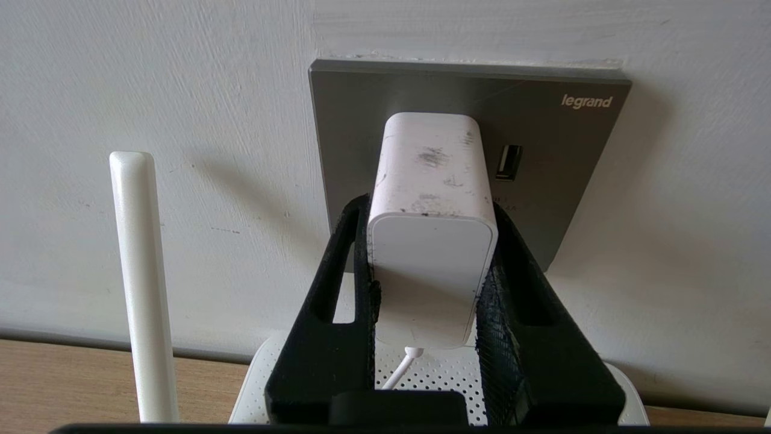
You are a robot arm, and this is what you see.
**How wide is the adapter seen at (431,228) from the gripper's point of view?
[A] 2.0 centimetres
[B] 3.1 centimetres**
[B]

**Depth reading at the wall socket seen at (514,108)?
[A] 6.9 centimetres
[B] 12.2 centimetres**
[B]

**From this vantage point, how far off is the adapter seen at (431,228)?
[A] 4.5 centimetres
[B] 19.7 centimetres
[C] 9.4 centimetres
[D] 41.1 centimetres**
[C]

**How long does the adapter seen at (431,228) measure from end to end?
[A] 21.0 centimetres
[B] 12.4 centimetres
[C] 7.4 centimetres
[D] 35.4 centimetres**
[C]

